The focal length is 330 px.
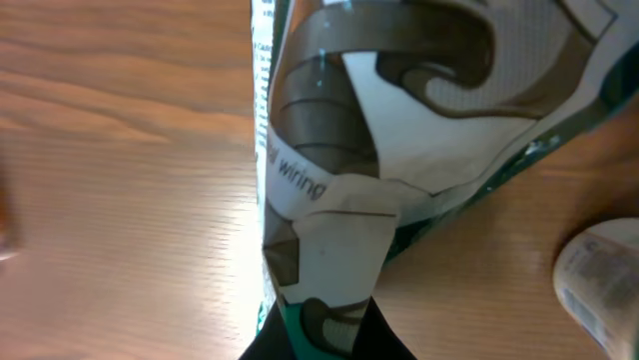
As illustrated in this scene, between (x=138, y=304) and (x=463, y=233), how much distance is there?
23.1cm

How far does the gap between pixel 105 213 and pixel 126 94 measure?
3.34 inches

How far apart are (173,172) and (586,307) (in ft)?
0.775

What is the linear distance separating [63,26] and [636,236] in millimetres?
331

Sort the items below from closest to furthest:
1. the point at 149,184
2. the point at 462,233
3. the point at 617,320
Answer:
the point at 617,320, the point at 462,233, the point at 149,184

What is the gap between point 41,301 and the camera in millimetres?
252

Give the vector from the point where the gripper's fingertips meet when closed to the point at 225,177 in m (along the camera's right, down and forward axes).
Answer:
(-0.057, -0.035, 0.108)

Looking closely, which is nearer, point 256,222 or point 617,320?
point 617,320

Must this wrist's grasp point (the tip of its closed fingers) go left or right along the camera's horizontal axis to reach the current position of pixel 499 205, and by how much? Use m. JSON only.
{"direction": "right", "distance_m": 0.103}

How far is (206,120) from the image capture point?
0.196 metres

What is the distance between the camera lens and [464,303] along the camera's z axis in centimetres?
19.8

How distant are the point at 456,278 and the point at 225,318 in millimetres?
158

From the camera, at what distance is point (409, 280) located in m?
0.200

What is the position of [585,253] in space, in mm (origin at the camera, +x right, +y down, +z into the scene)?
(136, 38, 162)

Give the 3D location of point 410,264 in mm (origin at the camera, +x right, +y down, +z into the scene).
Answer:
(58, 52, 197)

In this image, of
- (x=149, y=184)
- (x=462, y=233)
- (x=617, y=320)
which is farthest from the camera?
(x=149, y=184)

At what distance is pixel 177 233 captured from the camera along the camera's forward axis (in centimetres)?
21.8

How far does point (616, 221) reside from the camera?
0.167 metres

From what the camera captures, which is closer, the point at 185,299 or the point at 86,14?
the point at 86,14

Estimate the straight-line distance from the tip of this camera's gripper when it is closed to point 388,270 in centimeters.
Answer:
11.7

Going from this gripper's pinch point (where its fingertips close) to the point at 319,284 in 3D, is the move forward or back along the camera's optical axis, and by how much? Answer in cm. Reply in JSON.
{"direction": "back", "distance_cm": 3.7}

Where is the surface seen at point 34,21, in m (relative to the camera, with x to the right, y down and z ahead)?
(-0.175, -0.097, 0.199)

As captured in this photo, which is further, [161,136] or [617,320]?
[161,136]

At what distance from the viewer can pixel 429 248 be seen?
19.3 cm

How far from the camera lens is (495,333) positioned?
0.199 metres

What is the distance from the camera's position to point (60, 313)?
0.252m

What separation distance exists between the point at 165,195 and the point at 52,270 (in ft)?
0.396
